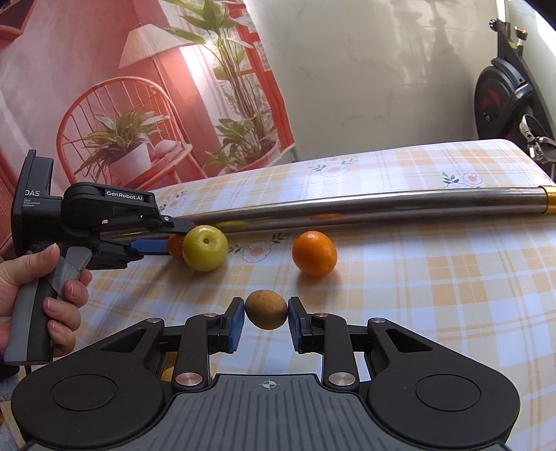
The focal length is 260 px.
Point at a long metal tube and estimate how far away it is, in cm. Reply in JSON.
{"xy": [347, 207], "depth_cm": 23.5}
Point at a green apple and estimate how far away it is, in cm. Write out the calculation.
Pixel: (205, 247)
Endpoints: (188, 265), (221, 231)
Apparent size = √((221 − 188)² + (265 − 231)²) = 47 px
Physical size ≈ 4.8 cm
Depth = focal length × physical size ÷ apparent size = 260 × 4.8 ÷ 47 = 26.6 cm
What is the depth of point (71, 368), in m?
0.049
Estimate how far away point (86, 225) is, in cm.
18.4
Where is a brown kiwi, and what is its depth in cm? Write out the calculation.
Pixel: (266, 309)
Endpoints: (266, 289), (266, 329)
Apparent size = 329 − 289 = 40 px
Physical size ≈ 2.2 cm
Depth = focal length × physical size ÷ apparent size = 260 × 2.2 ÷ 40 = 14.3 cm
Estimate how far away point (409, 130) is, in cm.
109.9
